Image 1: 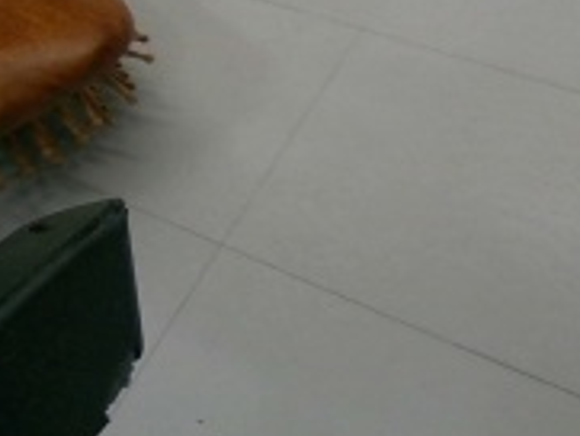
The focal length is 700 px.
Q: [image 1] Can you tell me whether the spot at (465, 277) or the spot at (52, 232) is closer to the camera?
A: The spot at (52, 232).
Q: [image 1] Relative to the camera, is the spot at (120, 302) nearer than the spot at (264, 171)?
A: Yes.
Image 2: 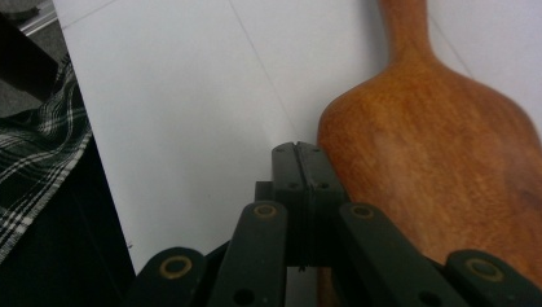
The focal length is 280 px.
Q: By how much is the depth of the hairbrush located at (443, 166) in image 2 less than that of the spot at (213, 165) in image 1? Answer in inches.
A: 5.4 in.
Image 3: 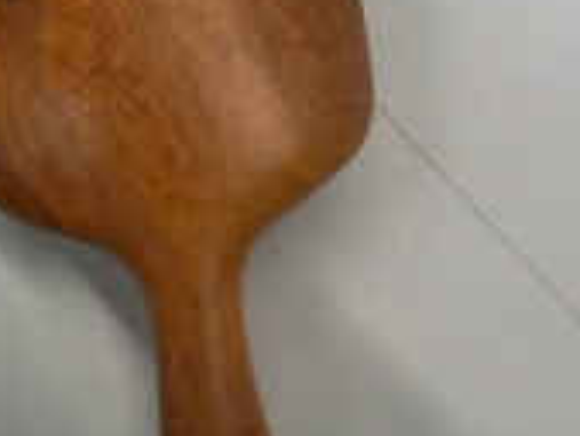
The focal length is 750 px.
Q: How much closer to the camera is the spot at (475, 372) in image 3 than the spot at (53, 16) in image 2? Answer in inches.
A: 33.0 in.
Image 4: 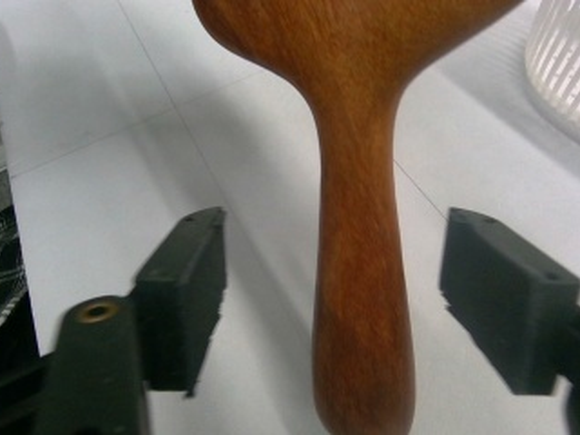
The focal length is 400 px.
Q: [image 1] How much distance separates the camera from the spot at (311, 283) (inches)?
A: 8.1 in.
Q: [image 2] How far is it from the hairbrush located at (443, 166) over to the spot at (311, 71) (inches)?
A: 3.4 in.
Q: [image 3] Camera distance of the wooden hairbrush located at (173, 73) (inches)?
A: 5.4 in.
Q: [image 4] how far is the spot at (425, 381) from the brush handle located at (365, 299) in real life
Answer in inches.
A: 3.7 in.
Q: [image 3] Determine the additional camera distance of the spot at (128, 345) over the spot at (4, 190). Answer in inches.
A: 0.9 in.
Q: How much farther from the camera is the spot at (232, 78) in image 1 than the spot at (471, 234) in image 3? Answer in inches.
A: 2.9 in.
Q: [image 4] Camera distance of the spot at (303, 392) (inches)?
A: 6.5 in.
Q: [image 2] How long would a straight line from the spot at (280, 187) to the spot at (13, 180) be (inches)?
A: 8.1 in.
